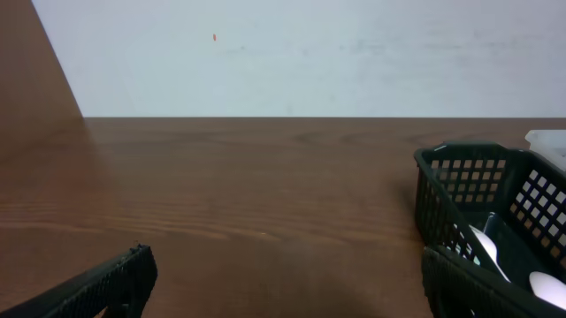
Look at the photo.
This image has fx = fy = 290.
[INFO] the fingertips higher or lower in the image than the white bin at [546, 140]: lower
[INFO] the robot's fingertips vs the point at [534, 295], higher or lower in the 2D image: higher
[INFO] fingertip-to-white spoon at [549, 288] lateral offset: 22.9 cm to the right
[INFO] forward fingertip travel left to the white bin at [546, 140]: 23.9 cm
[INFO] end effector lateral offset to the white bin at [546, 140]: 30.7 cm to the right
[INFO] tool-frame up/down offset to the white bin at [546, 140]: 5.4 cm down
